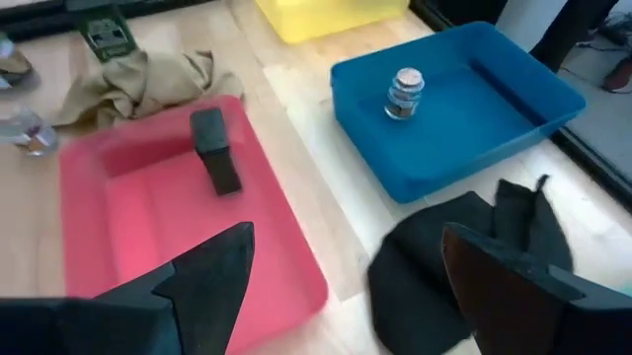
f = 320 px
Pixel (64, 111) is how far from the camera? Report lengths in centimeters. Answer in JSON.
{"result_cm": 40.4}

What's the spatial distance between pixel (64, 111) and pixel (411, 63)? Report lengths in centimeters. Answer in JSON.
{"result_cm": 46.2}

How far away does pixel (592, 248) sit from the point where this was shot? Report lengths in centimeters. Answer in JSON.
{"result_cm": 34.0}

How far is pixel (345, 106) away from pixel (82, 99)? Report lengths in centimeters. Answer in JSON.
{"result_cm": 32.5}

What depth would a depth sensor at the camera report for pixel (82, 99)? Report lengths in centimeters. Answer in JSON.
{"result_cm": 39.2}

If you measured straight from pixel (592, 248) to pixel (263, 110) with a ruler, what would you get? Report lengths in centimeters. Answer in JSON.
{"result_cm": 41.7}

Is pixel (411, 63) or pixel (345, 106) the nearer one? Answer in JSON.
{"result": "pixel (345, 106)"}

